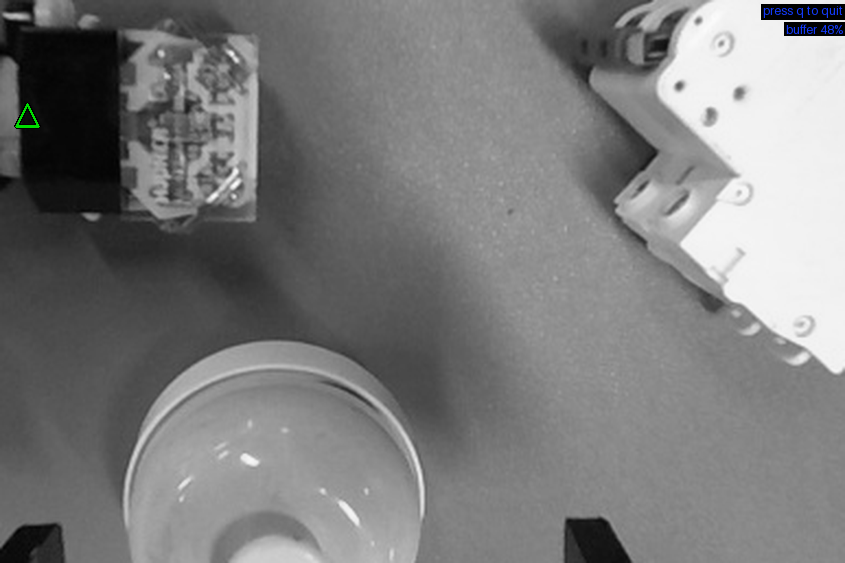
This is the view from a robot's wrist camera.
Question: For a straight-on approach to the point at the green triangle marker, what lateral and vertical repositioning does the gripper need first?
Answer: The horizontal and vertical correction to target the point at the green triangle marker is 45 millimeters to the left and 80 millimeters up.

